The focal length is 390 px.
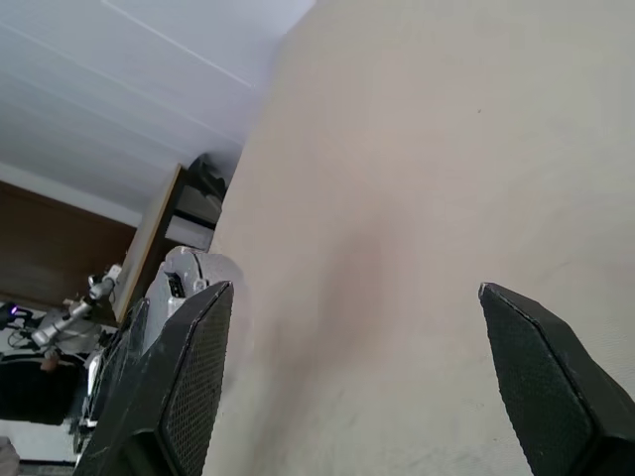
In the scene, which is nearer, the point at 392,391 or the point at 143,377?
the point at 143,377

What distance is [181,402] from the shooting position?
67 millimetres

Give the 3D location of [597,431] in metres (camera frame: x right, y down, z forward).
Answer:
(0.044, 0.030, 0.060)

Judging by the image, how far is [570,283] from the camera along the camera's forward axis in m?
0.15

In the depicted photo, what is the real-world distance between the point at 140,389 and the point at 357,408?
0.641ft

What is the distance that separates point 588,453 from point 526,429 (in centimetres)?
2.0

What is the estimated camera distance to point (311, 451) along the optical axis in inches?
10.19

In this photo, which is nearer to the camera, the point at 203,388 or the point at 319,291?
the point at 203,388

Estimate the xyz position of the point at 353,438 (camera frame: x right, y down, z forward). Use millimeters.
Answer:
(24, 121, 231)

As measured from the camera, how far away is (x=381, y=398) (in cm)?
22.2

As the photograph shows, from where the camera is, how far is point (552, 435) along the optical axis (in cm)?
7.1

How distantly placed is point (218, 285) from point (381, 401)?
0.517 ft

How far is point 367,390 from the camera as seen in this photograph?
0.23 meters

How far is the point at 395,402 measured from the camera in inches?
8.36

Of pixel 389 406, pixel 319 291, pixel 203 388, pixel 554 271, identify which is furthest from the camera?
pixel 319 291

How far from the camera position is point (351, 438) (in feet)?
0.76

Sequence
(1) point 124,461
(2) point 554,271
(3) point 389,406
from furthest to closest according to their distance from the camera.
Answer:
(3) point 389,406, (2) point 554,271, (1) point 124,461

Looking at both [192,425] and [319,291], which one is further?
[319,291]

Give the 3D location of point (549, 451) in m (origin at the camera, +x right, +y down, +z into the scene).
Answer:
(0.044, 0.041, 0.072)

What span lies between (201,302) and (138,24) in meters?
1.03

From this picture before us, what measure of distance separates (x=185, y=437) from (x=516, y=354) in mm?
70

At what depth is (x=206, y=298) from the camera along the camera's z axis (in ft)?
0.31

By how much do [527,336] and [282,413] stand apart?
260 millimetres
